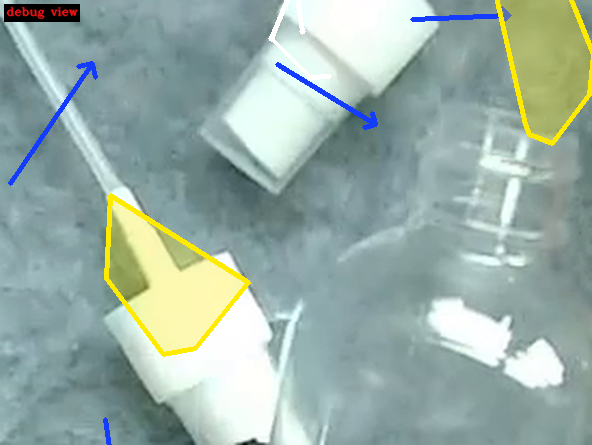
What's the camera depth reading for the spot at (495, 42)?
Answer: 0.178 meters
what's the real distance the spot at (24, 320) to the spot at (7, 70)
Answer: 0.043 meters
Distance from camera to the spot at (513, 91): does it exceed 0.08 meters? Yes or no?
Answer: yes
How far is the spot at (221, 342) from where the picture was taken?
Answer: 0.155 meters
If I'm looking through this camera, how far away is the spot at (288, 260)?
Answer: 0.175 meters
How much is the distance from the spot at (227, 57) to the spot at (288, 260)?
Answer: 0.037 meters
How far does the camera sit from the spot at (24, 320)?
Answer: 0.174 meters
